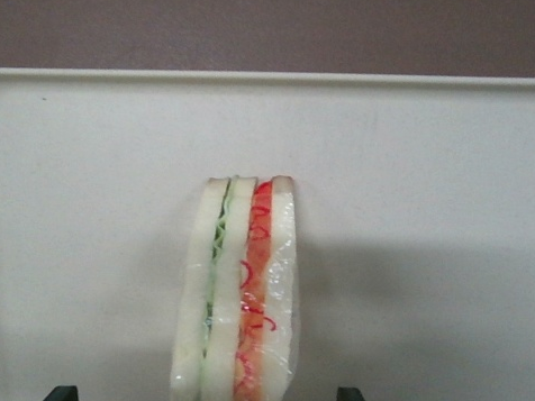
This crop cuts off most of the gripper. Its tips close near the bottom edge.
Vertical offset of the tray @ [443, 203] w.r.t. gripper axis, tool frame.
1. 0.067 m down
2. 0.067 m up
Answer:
2
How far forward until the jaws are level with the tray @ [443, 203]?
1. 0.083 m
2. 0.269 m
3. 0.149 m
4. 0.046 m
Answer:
1
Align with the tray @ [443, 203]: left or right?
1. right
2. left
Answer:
1
